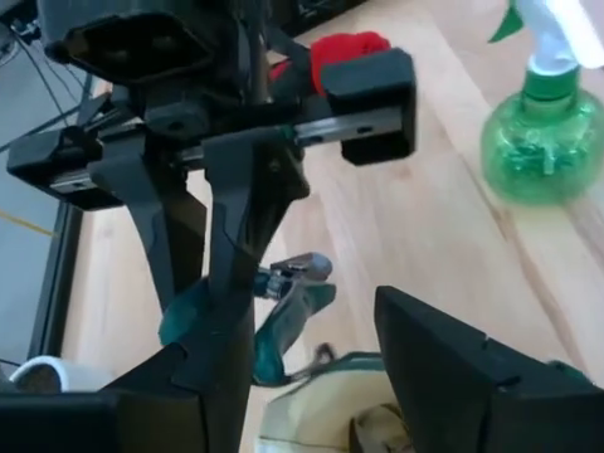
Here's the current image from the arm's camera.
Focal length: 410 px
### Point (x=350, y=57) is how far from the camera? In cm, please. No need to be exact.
45 cm.

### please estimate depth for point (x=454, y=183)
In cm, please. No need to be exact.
38 cm.

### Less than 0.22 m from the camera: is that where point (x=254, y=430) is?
No.

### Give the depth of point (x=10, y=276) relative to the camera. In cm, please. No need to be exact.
199 cm.

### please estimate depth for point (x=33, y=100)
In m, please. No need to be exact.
3.00 m.

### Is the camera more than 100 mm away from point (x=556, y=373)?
No.

